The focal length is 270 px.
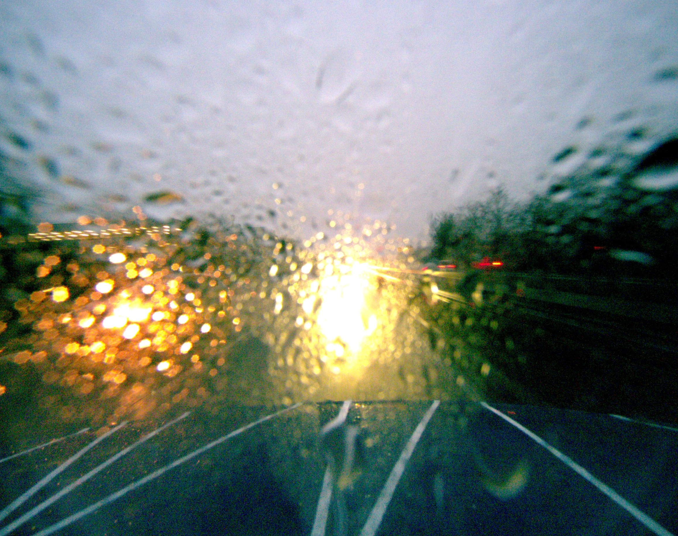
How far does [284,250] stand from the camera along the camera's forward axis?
75.9m

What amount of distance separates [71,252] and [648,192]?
39.4 metres

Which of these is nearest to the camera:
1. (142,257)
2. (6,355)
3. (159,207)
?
(6,355)

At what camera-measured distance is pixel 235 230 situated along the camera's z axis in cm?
4525

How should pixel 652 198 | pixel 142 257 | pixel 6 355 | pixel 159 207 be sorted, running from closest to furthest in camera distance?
pixel 6 355
pixel 652 198
pixel 142 257
pixel 159 207

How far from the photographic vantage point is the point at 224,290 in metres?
8.38

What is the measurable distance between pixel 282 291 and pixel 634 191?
977 inches

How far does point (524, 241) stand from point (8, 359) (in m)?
40.0

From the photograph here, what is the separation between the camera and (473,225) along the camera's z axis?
148 feet

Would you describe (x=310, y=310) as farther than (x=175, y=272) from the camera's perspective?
No

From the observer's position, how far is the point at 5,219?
13.9m

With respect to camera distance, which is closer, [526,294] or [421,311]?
[526,294]

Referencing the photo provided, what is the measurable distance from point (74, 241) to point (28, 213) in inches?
129

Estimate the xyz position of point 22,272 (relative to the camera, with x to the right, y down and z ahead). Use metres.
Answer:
(-17.42, 0.28, 15.26)

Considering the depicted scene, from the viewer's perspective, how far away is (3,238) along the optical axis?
46.8 ft

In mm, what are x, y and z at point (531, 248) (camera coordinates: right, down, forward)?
(22001, -2221, 29704)

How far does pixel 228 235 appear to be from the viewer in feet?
138

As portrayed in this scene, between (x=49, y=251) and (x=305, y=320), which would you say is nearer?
(x=305, y=320)

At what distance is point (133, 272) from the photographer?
22.9 metres

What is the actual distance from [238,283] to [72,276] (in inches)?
468

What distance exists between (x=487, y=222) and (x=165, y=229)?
44.0m

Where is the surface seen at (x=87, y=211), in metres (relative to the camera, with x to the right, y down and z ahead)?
(-18.68, -4.15, 20.45)

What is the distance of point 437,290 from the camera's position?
28.9 ft
